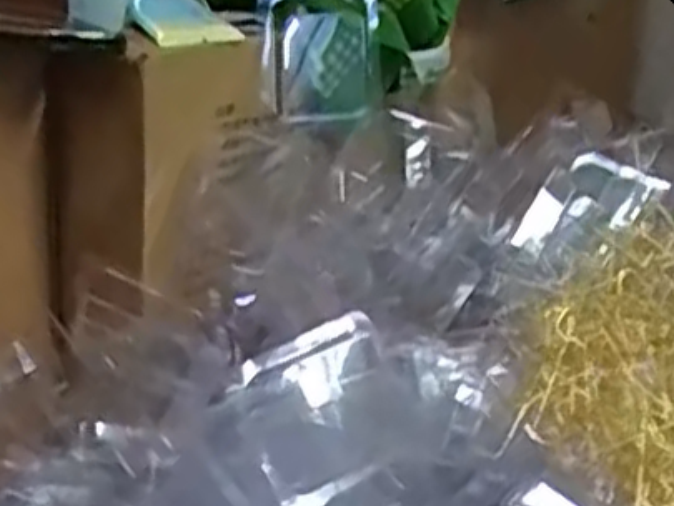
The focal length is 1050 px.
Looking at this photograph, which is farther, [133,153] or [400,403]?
[133,153]

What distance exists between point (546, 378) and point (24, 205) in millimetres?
317

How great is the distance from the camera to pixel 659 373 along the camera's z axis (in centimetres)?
47.4

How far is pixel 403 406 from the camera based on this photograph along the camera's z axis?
1.685 ft

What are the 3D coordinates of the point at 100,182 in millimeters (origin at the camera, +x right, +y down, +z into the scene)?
(-142, -42, 622)

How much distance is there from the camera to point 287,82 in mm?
678

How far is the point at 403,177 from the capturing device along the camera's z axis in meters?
0.636

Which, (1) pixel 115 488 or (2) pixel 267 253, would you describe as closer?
(1) pixel 115 488

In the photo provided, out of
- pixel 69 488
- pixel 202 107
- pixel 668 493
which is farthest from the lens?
pixel 202 107

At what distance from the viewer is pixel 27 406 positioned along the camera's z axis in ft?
1.893

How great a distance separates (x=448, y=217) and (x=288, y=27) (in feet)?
0.531

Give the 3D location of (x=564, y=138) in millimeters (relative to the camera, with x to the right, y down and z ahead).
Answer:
(144, -72, 673)

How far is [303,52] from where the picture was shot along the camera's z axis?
0.679 metres

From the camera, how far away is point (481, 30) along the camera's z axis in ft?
2.544

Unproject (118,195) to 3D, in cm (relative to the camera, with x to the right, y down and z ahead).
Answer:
(-12.9, -3.4, 61.4)

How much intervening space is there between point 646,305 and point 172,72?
28.4 centimetres

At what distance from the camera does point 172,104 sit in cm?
59.1

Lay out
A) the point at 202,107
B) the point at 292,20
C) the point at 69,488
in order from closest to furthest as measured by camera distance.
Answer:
the point at 69,488
the point at 202,107
the point at 292,20

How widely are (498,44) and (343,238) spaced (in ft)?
0.814

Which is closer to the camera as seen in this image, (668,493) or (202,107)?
(668,493)

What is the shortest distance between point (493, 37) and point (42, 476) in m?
0.453

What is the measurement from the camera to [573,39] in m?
0.894

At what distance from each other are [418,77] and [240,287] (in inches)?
7.37
